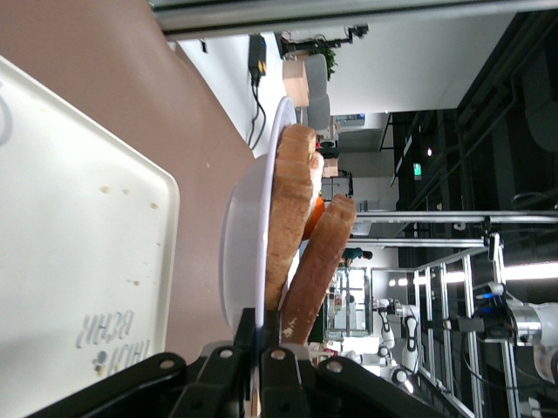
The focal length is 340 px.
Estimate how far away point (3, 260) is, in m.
0.243
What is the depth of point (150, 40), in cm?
42.9
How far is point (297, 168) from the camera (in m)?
0.143
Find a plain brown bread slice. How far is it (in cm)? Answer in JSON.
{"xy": [323, 254], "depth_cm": 16.0}
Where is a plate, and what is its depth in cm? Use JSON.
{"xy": [247, 217], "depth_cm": 15.6}
